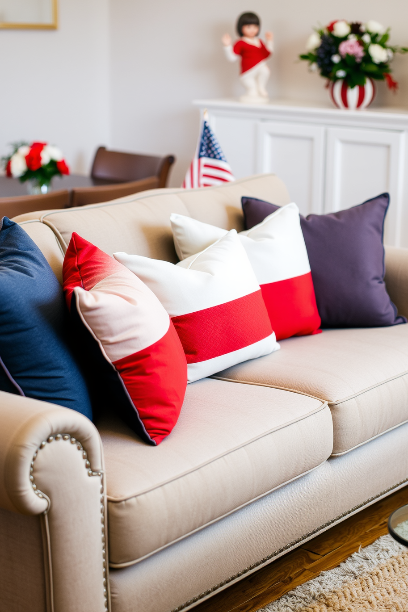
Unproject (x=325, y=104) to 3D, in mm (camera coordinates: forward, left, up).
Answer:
(3990, -669, 1112)

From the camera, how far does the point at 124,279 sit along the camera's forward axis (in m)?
1.57

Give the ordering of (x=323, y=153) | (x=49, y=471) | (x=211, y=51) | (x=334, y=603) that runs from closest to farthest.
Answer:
(x=49, y=471) < (x=334, y=603) < (x=323, y=153) < (x=211, y=51)

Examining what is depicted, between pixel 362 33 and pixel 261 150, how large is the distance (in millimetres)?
758

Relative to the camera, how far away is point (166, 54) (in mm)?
4682

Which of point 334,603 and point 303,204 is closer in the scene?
point 334,603

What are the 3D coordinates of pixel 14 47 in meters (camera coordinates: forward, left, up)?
(4.48, 1.18, 1.61)

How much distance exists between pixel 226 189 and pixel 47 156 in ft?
3.38

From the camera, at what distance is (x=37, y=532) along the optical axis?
1249 mm

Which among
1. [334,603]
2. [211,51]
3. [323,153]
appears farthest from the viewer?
[211,51]

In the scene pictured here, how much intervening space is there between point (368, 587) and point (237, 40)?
137 inches

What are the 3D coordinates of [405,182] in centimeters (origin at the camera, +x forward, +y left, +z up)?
(340, -95, 58)

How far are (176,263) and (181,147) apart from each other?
2.80 metres

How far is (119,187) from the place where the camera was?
283 centimetres

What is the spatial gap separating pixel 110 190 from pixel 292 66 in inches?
73.9

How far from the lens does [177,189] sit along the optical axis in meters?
2.34

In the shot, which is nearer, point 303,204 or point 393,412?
point 393,412

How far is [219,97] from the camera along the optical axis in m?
4.50

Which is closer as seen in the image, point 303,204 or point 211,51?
point 303,204

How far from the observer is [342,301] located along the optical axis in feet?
7.39

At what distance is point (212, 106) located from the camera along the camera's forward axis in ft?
13.2

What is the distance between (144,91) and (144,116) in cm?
17

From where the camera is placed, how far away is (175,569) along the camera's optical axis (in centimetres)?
142
